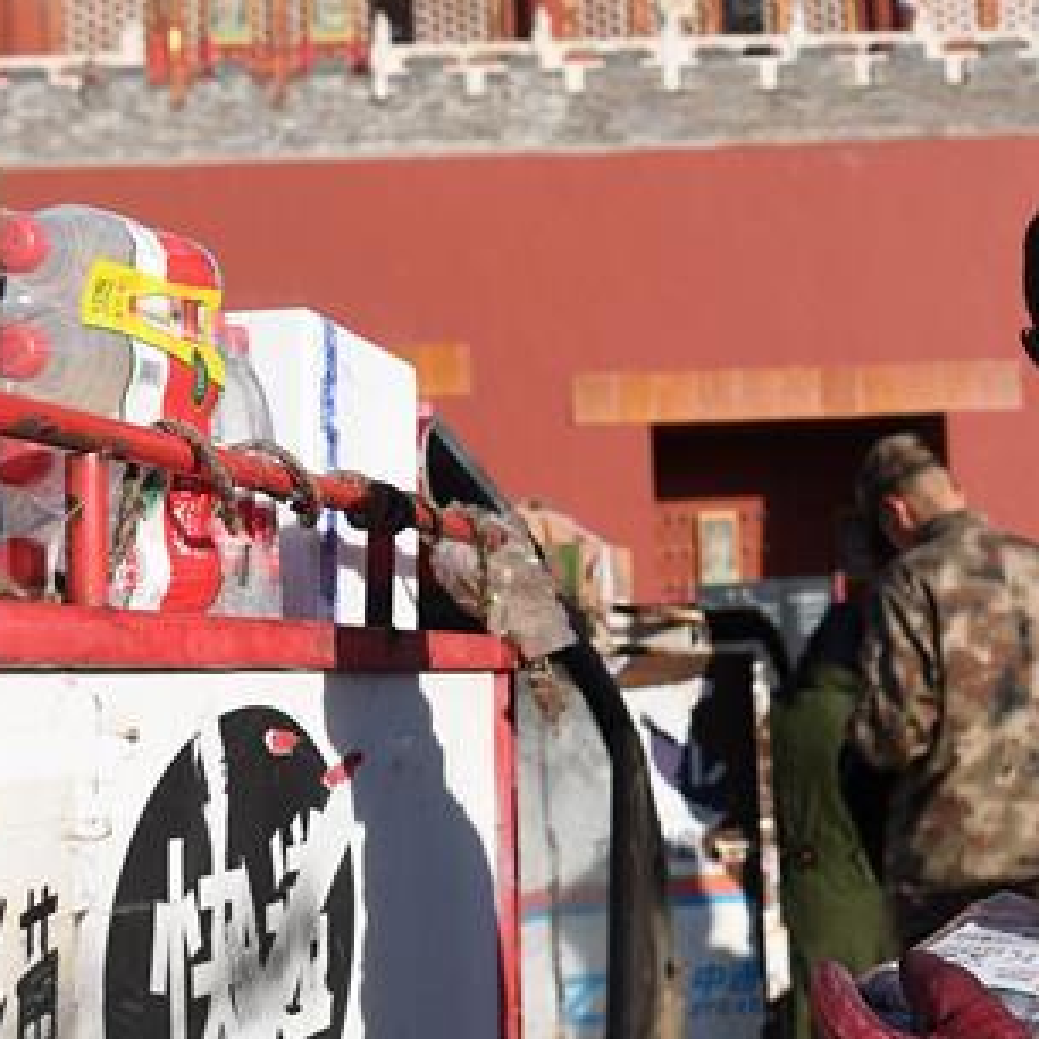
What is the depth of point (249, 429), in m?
2.482
